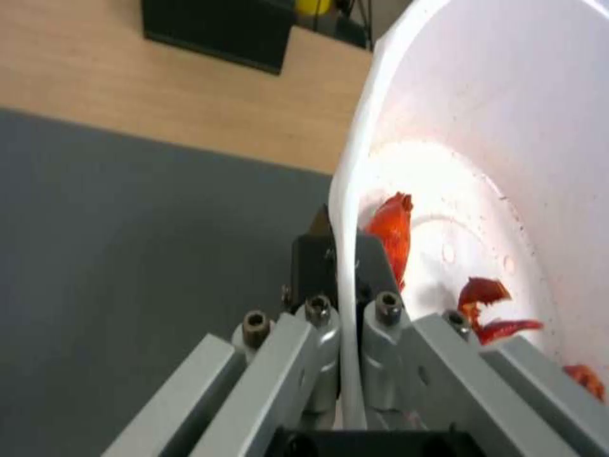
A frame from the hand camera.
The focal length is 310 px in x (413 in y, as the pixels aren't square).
> Estimate how far from the lens the point at (136, 23) is.
Options: 27 cm | 44 cm
44 cm
> Estimate how far from the lens the bowl at (483, 158) is.
Options: 14 cm | 22 cm
22 cm
> Estimate how far from the lens the point at (143, 376) is.
Options: 49 cm | 28 cm
28 cm
> Estimate how far from the lens the point at (52, 115) is.
Options: 121 cm | 53 cm | 35 cm | 80 cm
35 cm
> Estimate how far from the lens the point at (261, 284) is.
Options: 5 cm | 9 cm | 18 cm | 35 cm
35 cm
> Estimate how far from the lens the point at (442, 189) is.
Options: 12 cm | 22 cm
22 cm
> Say the depth of the point at (31, 360).
Options: 116 cm | 54 cm | 25 cm | 248 cm
25 cm
